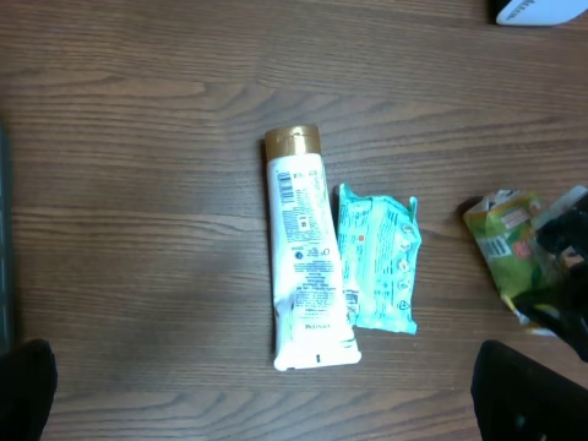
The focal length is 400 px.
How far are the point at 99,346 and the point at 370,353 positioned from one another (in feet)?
0.817

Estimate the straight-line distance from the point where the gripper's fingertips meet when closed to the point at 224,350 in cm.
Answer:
28.1

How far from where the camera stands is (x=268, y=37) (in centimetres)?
37.6

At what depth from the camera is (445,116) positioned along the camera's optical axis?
412 millimetres

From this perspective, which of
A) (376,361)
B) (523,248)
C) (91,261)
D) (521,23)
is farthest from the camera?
(521,23)

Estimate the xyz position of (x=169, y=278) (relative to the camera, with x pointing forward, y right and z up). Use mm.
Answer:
(349, -112, -52)

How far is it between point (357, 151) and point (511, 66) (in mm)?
192

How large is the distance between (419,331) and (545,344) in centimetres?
13.8

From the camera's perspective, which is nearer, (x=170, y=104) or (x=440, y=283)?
(x=170, y=104)

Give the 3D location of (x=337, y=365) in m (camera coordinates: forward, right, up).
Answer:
(0.379, 0.040, -0.137)

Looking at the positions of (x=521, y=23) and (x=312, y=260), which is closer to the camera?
(x=312, y=260)

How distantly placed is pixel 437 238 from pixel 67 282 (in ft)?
1.143

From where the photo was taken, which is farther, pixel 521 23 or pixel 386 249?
pixel 521 23

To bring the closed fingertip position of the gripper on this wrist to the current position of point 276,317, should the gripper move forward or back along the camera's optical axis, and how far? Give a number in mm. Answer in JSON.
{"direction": "forward", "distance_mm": 262}

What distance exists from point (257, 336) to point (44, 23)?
34.0 centimetres

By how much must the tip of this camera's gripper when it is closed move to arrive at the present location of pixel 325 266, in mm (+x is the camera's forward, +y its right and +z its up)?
(244, 35, -5)

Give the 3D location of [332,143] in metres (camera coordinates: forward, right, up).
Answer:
(0.386, 0.036, 0.073)

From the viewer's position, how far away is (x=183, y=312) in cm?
35.1

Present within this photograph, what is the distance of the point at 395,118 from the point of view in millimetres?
400

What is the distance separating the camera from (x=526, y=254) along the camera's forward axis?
1.187ft

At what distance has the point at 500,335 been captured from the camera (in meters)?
0.416

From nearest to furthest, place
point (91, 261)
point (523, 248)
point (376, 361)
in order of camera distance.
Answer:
point (91, 261), point (523, 248), point (376, 361)

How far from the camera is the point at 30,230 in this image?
1.066 feet

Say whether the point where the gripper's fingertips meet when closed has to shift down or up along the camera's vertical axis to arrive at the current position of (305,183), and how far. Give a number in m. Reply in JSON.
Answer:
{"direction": "up", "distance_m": 0.065}

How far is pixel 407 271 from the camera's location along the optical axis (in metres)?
0.368

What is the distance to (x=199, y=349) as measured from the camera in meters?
0.353

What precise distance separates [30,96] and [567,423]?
40.5 centimetres
